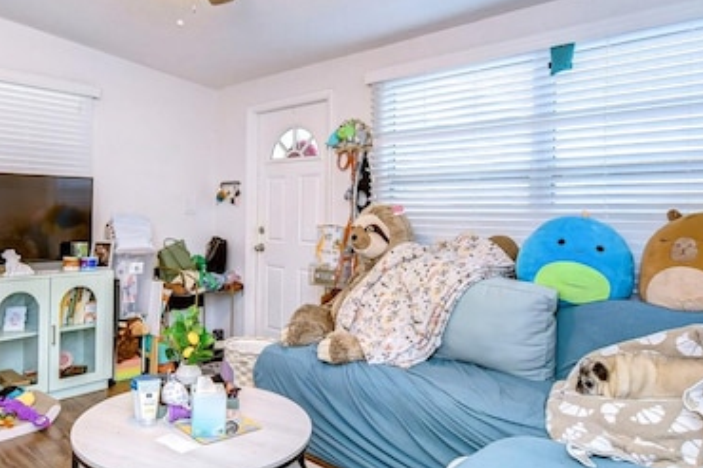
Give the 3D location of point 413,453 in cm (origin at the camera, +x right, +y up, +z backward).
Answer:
(22, -86, -230)

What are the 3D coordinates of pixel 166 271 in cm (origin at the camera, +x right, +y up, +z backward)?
(-146, -29, -406)

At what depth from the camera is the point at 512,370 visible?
98.2 inches

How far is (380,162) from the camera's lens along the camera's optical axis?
3656 mm

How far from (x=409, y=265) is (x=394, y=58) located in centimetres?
143

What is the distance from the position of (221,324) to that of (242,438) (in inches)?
118

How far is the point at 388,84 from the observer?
3.60m

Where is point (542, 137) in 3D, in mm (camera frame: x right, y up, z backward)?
(991, 529, -3070)

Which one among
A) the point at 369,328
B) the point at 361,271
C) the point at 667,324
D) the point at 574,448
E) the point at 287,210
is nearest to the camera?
the point at 574,448

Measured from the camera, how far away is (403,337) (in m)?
2.67

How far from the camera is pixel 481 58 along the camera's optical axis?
3.17m

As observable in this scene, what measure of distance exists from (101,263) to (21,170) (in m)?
0.84

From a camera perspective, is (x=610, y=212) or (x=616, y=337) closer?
(x=616, y=337)

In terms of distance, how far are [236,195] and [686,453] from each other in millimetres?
3440

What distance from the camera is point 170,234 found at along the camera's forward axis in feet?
14.2

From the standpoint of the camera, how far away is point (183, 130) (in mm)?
4386

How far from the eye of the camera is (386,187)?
366 cm

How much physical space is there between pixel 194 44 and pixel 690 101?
9.39 ft

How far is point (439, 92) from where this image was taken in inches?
134

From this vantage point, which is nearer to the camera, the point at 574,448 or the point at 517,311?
the point at 574,448

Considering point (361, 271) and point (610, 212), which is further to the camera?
point (361, 271)

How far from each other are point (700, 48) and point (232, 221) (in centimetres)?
329

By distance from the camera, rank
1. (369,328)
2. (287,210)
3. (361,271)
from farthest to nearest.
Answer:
(287,210) → (361,271) → (369,328)
